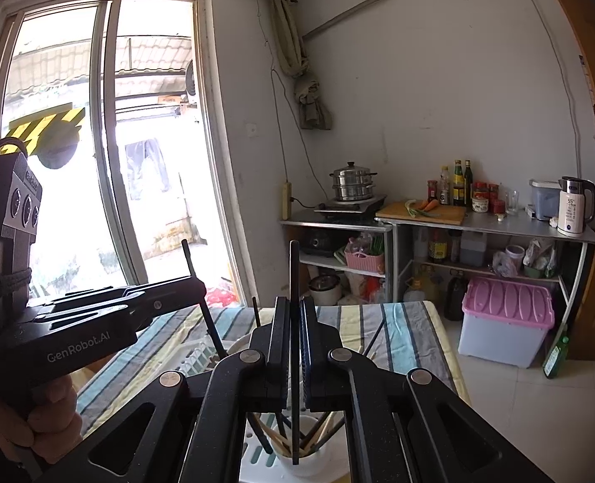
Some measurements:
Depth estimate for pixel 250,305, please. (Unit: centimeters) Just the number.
166.7

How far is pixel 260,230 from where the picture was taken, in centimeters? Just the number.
156.2

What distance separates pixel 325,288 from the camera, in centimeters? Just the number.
170.9

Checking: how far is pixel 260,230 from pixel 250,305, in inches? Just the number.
20.1

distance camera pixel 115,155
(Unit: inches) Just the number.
37.6

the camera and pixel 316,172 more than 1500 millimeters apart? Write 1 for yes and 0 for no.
1

